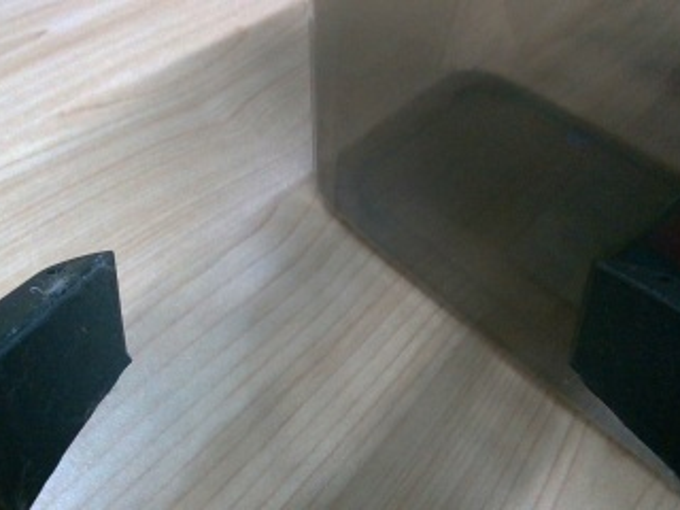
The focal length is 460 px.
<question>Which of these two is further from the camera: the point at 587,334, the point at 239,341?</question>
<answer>My answer is the point at 239,341.</answer>
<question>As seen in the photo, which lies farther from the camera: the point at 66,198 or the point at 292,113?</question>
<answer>The point at 292,113 is further.</answer>
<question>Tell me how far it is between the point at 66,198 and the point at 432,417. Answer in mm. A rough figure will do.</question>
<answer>The distance is about 146 millimetres.</answer>
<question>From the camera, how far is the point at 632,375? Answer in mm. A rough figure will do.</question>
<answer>81 millimetres, roughly.</answer>
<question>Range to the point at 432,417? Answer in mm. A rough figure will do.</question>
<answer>Roughly 137 millimetres.</answer>
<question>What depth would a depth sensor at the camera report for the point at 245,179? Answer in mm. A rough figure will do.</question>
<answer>Close to 176 millimetres.</answer>
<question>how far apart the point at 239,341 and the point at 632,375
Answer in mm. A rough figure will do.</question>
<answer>Estimated: 100 millimetres.</answer>
